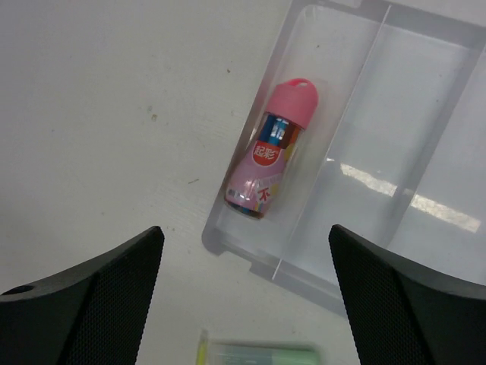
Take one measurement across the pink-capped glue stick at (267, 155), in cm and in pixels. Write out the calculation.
Actual span: about 12.8 cm
Opposite edges: (240, 211), (305, 80)
Span in pixels = sqrt((305 - 240)^2 + (211 - 80)^2) = 146 px
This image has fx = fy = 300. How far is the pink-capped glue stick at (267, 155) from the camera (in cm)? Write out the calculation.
Depth = focal length * actual span / span in pixels = 300 * 12.8 / 146 = 26.3 cm
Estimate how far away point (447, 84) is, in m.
0.259
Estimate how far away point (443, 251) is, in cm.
26.9
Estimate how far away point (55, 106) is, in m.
0.361
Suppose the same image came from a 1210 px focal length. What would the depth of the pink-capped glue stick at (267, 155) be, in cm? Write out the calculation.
Depth = focal length * actual span / span in pixels = 1210 * 12.8 / 146 = 106.1 cm
